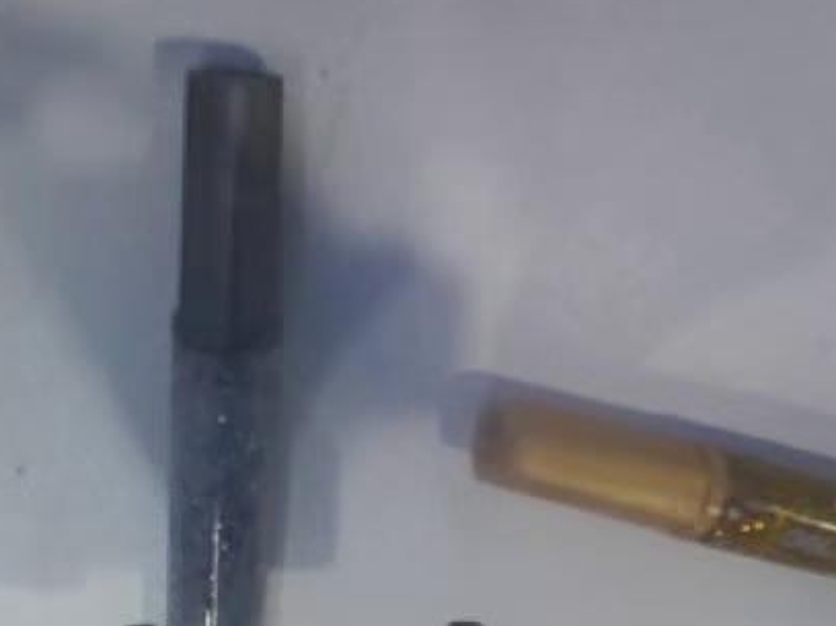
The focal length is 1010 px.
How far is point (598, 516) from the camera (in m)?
0.150
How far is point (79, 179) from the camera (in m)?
0.125
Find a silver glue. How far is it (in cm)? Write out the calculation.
Location: (218, 590)
Edge pixels: (170, 483), (277, 485)
Span in pixels = sqrt((277 - 170)^2 + (485 - 483)^2) = 107 px
Actual span ≈ 1.5 cm
Depth = focal length * actual span / span in pixels = 1010 * 1.5 / 107 = 14.2 cm
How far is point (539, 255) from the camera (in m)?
0.133
